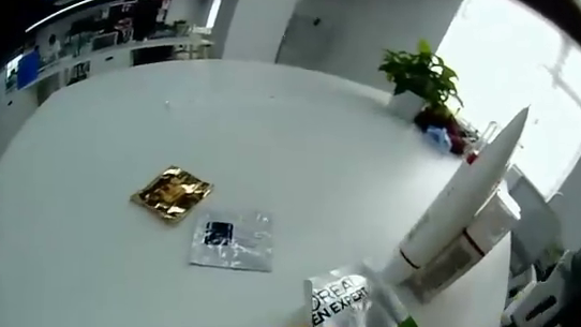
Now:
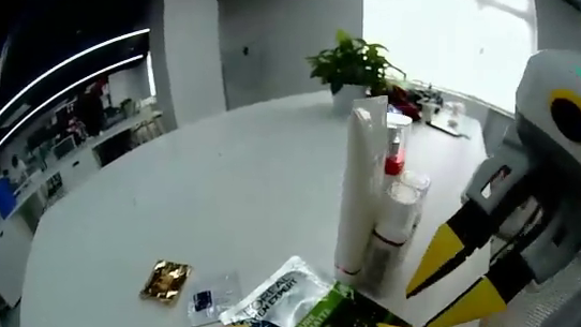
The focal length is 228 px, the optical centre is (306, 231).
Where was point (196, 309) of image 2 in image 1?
[206, 241]
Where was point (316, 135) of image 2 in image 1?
[370, 122]
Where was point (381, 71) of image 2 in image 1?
[445, 94]
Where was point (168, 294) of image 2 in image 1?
[172, 209]
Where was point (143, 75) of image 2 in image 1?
[206, 5]
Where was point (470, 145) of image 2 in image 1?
hidden
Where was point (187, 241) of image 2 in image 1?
[215, 159]
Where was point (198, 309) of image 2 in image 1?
[209, 242]
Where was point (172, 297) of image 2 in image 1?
[175, 214]
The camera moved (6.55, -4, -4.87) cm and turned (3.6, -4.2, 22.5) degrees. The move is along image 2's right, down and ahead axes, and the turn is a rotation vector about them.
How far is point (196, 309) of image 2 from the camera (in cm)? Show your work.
In image 1: (206, 241)
Lens distortion: too large to triangulate
Depth by eye: about 21.8 cm
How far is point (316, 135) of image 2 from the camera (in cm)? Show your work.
In image 1: (370, 122)
Lens distortion: too large to triangulate
Depth by eye: about 60.8 cm
